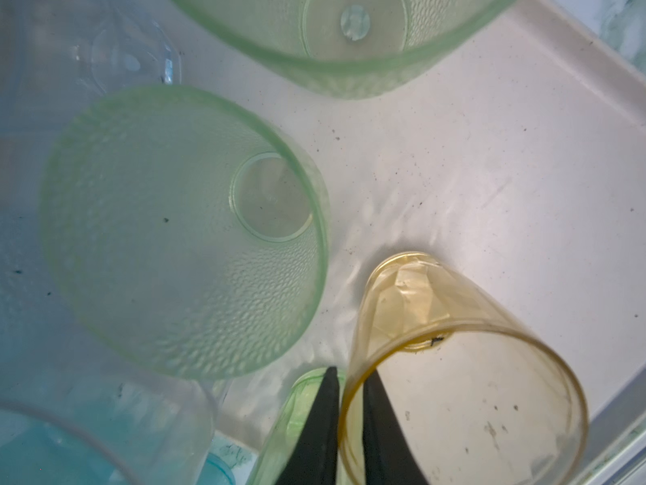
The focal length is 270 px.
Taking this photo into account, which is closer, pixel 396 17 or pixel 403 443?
pixel 403 443

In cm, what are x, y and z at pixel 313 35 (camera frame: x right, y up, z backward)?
(-0.4, 9.0, -12.2)

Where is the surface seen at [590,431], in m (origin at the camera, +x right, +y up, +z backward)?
(0.169, -0.112, -0.163)

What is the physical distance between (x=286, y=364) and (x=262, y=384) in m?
0.02

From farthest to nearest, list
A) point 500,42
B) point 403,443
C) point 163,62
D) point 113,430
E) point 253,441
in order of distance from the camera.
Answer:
point 253,441 → point 163,62 → point 500,42 → point 113,430 → point 403,443

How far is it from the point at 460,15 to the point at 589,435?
243 mm

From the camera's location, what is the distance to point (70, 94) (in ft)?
0.48

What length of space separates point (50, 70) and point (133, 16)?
5.1cm

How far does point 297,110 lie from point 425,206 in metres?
0.08

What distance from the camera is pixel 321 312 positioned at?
164 mm

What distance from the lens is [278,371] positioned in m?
0.18

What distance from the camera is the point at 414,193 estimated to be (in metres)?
0.14

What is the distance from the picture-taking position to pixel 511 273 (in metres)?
0.14

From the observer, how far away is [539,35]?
10.8cm

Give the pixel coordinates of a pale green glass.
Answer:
(184, 226)

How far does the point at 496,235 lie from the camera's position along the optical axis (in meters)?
0.14

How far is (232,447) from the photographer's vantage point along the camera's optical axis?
0.684ft

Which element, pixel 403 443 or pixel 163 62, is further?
pixel 163 62
